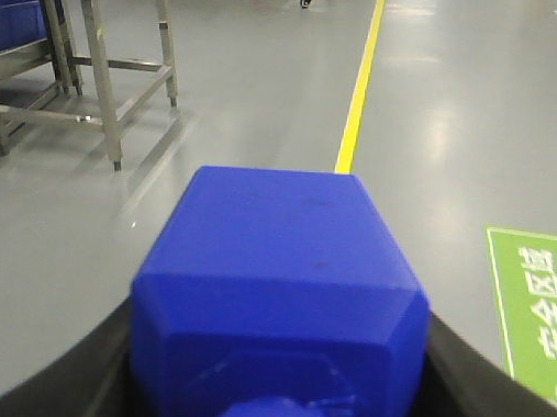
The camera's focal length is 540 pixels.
Pixel x=511, y=187 or pixel x=196, y=58: which one is nearer the camera? pixel x=511, y=187
What's farther from the viewpoint: pixel x=240, y=60 or pixel x=114, y=247? pixel x=240, y=60
am i right that pixel x=365, y=412 is further from camera than pixel x=113, y=266
Answer yes or no. no
How far is pixel x=365, y=412 away from pixel x=240, y=60 in meters? 3.0 m
Where along the depth axis is pixel x=191, y=113, counting from the camera in meters? 2.4 m
